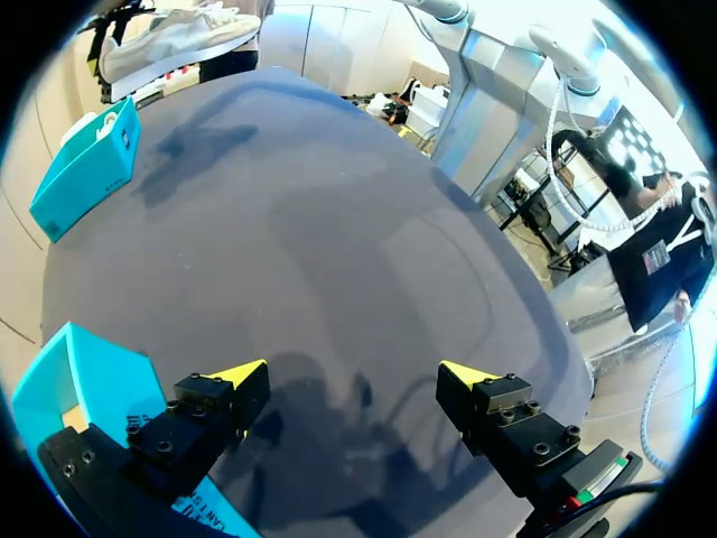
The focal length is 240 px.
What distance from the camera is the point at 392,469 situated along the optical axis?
0.204m

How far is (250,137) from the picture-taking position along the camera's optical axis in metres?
0.427

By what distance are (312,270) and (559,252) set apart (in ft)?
8.401

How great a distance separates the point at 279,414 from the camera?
21.4 cm

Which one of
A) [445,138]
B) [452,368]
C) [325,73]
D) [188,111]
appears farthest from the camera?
[325,73]

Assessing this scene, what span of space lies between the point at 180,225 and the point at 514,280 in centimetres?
59.2

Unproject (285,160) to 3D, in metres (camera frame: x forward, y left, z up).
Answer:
(0.402, 0.136, 0.216)

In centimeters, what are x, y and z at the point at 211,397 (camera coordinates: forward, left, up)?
(5.9, 4.7, -4.0)

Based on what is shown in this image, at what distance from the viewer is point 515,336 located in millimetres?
323

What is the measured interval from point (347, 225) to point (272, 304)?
16.2cm

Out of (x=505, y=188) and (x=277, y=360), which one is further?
(x=505, y=188)

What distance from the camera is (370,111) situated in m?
2.186

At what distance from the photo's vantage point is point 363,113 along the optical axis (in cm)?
57.3

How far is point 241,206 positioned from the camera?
331 millimetres

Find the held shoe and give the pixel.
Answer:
(168, 39)

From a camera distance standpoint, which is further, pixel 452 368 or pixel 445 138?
pixel 445 138

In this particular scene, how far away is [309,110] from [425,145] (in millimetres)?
1945

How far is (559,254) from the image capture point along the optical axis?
1.725 meters
